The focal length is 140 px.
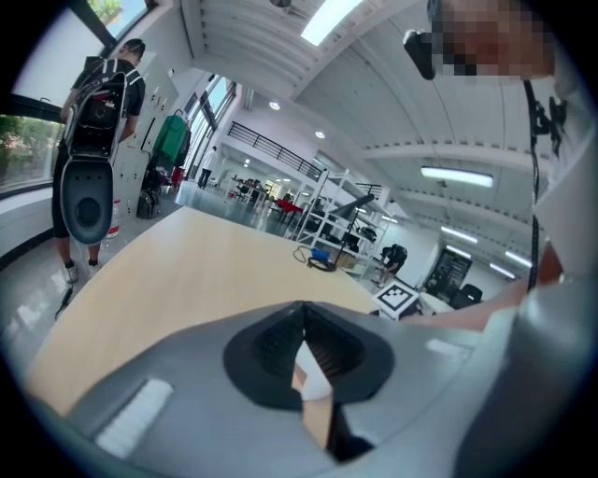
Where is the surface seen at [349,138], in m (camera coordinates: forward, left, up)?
(2.330, -0.941, 1.840)

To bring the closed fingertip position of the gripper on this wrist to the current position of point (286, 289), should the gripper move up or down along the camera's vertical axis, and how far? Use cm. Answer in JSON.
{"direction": "down", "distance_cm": 12.2}

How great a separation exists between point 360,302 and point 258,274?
420mm

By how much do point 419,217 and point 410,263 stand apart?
6.047 feet

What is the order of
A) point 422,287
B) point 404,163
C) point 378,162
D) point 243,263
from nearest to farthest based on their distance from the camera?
point 243,263, point 404,163, point 378,162, point 422,287

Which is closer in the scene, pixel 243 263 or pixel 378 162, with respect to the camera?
pixel 243 263

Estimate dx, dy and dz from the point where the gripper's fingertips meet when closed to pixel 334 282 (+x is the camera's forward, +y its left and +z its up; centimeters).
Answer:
(50.0, -14.1, -17.1)

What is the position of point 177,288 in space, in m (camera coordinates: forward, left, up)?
(0.219, 0.250, -0.113)

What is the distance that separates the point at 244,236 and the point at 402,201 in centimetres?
458.4

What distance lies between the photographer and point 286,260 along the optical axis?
62.0 centimetres

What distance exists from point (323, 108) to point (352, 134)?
74.9 centimetres

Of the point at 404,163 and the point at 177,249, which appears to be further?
the point at 404,163

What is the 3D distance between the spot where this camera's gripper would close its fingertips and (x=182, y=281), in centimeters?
30.4

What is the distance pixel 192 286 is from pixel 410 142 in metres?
2.862

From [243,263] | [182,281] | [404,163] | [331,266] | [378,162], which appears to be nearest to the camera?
[182,281]

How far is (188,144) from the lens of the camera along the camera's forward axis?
1.877 metres

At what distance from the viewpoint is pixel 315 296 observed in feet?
1.447

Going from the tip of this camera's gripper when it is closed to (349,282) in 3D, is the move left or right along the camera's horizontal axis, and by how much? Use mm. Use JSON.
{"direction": "right", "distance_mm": 245}

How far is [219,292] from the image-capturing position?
27.6 cm

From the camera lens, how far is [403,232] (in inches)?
196.64

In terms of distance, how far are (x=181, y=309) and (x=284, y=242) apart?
0.694 meters

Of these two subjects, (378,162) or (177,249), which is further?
(378,162)

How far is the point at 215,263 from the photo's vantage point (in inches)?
14.43

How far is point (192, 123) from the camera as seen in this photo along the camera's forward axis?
98.49 inches

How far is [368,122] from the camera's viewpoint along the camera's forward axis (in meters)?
1.742

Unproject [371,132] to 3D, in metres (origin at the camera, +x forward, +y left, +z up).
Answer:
(1.928, -1.191, 1.727)

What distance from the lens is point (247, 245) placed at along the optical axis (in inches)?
23.33
